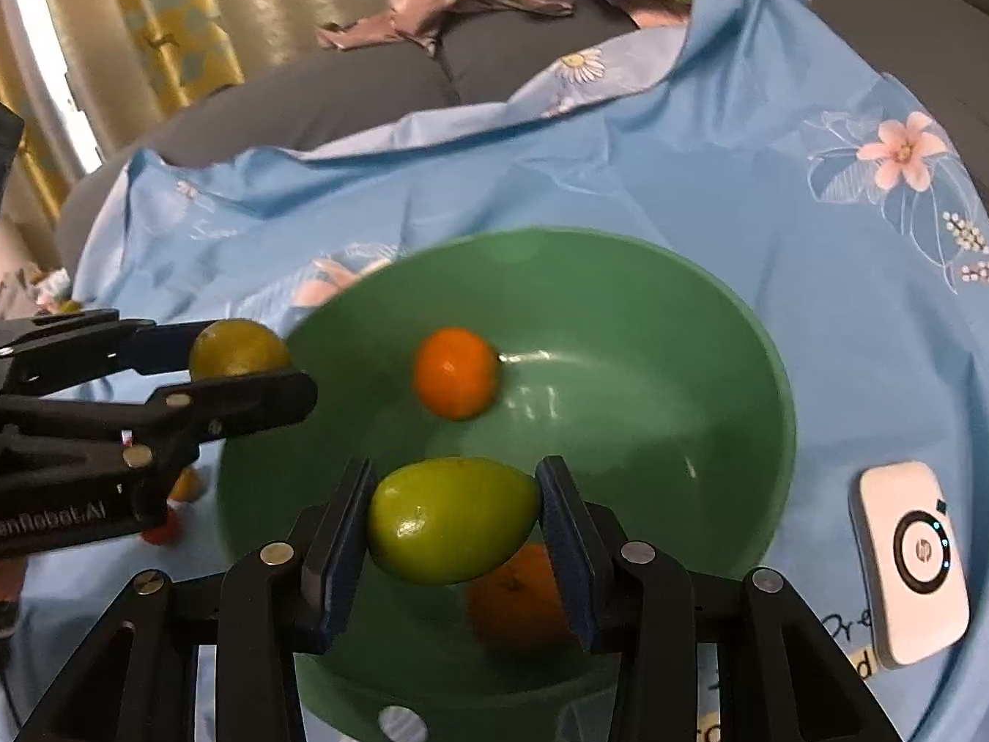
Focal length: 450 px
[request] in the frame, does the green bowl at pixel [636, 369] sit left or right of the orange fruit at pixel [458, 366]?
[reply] right
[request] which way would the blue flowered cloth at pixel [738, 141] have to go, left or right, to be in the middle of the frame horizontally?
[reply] left
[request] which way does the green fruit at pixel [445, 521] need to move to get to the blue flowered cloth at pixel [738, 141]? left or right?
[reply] right
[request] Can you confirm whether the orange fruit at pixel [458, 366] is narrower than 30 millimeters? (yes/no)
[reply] no
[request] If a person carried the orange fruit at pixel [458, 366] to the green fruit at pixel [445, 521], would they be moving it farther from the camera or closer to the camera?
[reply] closer
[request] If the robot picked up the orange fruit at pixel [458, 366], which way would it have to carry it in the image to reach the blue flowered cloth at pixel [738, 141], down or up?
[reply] up
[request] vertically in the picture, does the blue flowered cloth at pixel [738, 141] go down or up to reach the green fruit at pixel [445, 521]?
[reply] down
